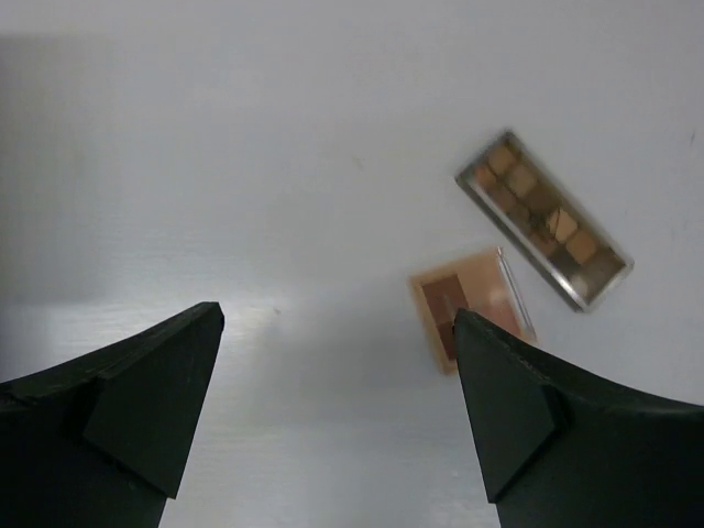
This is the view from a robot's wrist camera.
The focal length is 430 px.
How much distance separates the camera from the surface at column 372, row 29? That's 30.8 centimetres.
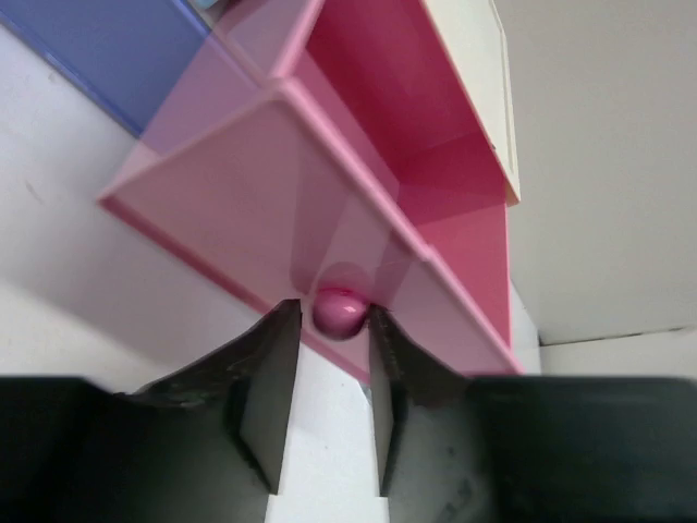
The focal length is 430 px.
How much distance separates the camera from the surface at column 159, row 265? That's 22.2 centimetres.
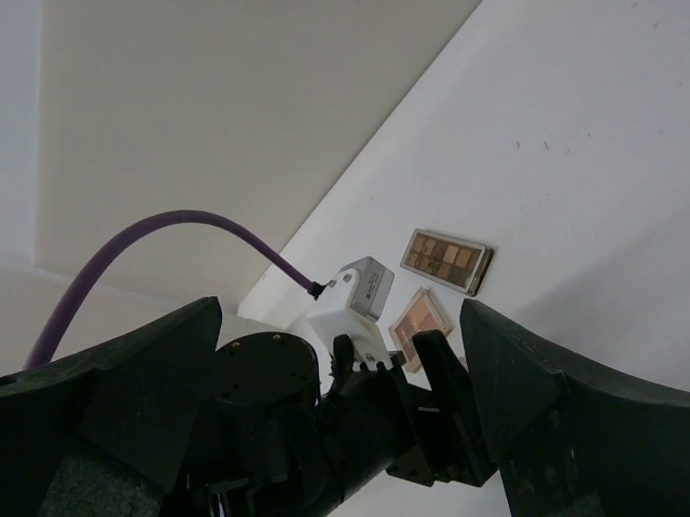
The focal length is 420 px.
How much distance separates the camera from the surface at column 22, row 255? That's 93.5 centimetres.
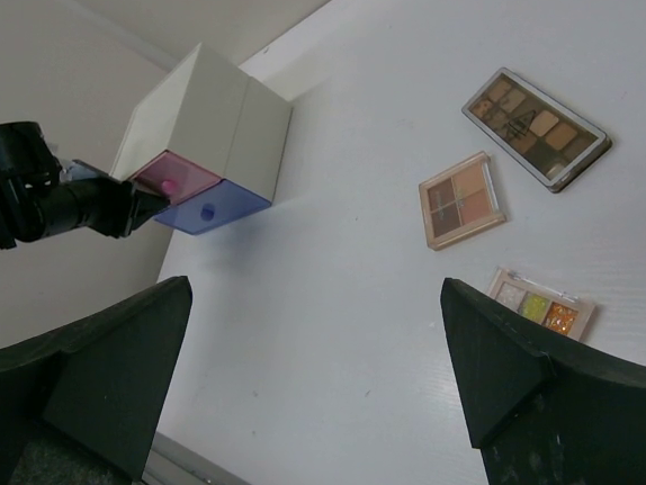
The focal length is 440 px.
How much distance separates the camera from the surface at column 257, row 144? That's 61.4 centimetres.
